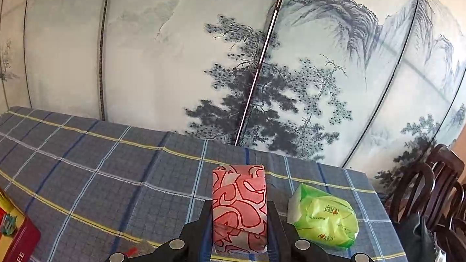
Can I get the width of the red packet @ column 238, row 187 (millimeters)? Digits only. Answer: 29
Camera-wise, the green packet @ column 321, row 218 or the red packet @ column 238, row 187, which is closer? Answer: red packet
